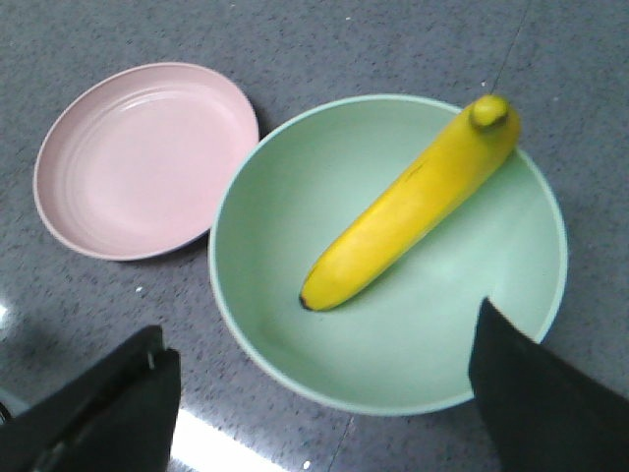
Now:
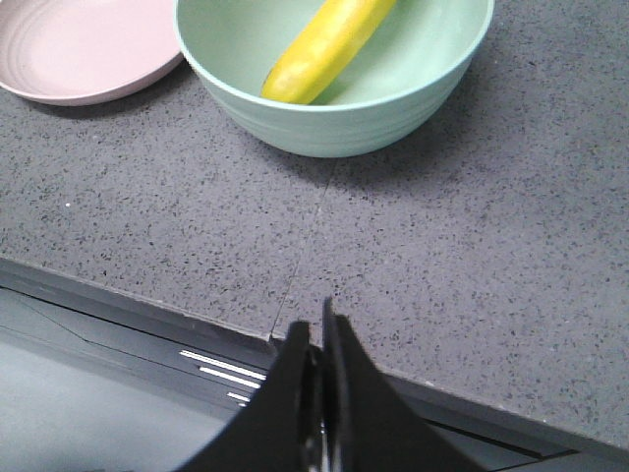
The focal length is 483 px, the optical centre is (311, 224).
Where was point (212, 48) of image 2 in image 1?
[255, 247]
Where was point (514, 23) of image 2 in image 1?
[599, 199]
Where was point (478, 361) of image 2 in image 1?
out of view
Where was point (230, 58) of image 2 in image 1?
[275, 244]
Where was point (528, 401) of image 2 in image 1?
out of view
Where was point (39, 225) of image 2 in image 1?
hidden
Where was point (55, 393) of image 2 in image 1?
hidden
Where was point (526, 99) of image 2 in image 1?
[598, 311]
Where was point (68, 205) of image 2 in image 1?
hidden
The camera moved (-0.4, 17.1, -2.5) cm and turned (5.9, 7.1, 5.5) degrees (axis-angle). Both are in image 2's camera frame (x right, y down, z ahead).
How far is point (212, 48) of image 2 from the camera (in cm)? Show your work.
In image 1: (255, 247)
Lens distortion: small
Corrected for the turn = (255, 247) rotated by (-5.9, -7.1, -5.5) degrees = (197, 307)
Shift in y = 307 - 48 = 259 px
Pixels from centre = 307 - 224 = 83 px
Depth = (focal length * move down - pixels from centre * move ahead) / shift = (483 * 17.1 - 83 * (-2.5)) / 259 = (8259.3 - (-207.5)) / 259 = 8466.8 / 259 = 32.7 cm
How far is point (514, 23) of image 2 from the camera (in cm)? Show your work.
In image 1: (599, 199)
Lens distortion: small
Corrected for the turn = (599, 199) rotated by (-5.9, -7.1, -5.5) degrees = (521, 226)
Shift in y = 226 - 23 = 203 px
Pixels from centre = 226 - 224 = 2 px
Depth = (focal length * move down - pixels from centre * move ahead) / shift = (483 * 17.1 - 2 * (-2.5)) / 203 = (8259.3 - (-5)) / 203 = 8264.3 / 203 = 40.7 cm
